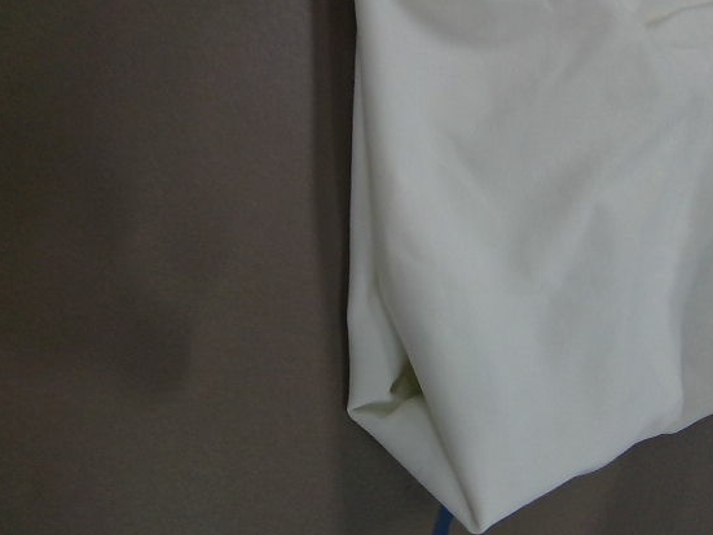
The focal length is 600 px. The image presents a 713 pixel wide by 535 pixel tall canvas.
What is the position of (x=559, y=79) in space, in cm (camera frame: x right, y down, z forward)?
(9.8, -9.0, 29.3)

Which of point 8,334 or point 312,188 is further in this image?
point 312,188

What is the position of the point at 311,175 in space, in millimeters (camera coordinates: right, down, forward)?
(-19, -38, 252)

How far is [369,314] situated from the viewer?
0.840 feet

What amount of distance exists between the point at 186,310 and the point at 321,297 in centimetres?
5.7

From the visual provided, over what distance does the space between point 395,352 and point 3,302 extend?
0.497ft

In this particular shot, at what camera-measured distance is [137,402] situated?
0.705 feet

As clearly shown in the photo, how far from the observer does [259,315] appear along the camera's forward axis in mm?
240

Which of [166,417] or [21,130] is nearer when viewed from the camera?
[21,130]

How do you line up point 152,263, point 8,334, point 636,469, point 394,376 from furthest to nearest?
point 636,469, point 394,376, point 152,263, point 8,334

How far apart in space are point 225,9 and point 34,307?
131 mm

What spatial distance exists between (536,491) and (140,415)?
186mm

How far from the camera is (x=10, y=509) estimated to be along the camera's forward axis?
0.19 m

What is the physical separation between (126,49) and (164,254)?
73 mm

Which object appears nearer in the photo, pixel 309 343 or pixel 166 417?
pixel 166 417

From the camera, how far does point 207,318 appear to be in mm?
228

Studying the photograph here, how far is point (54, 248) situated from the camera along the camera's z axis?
0.656ft

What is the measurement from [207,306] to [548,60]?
196mm

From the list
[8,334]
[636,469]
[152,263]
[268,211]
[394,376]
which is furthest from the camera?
[636,469]

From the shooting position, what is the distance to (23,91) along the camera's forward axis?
19.5 cm

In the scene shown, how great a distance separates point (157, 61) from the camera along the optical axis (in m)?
0.22

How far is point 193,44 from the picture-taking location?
226mm

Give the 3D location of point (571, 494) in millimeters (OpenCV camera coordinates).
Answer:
(120, 127, 337)
